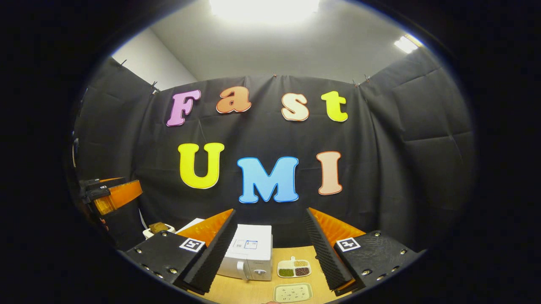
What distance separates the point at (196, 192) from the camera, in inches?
About 27.2 in from the camera.
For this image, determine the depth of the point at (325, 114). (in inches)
Close to 32.7 in.
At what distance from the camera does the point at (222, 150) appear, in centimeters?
It's roughly 73.6 cm from the lens.
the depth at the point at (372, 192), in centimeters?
About 66.6 cm.
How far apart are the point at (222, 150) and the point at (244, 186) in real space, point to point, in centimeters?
Approximately 26.7 cm.
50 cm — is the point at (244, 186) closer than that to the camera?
no
